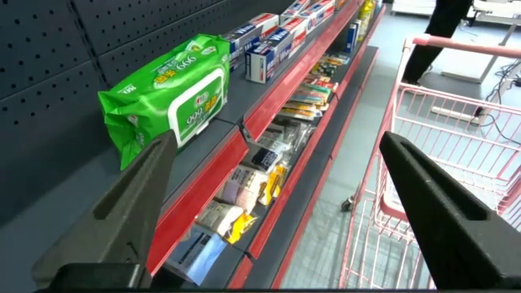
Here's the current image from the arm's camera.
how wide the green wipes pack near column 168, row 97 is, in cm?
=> Approximately 11.0 centimetres.
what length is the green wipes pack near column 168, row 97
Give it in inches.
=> Approximately 7.4 inches.
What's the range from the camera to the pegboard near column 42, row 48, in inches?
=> Approximately 17.7 inches.
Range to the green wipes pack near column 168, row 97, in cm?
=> Approximately 31.3 centimetres.
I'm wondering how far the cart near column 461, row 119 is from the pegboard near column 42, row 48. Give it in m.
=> Approximately 2.292 metres.
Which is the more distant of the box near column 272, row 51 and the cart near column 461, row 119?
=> The cart.
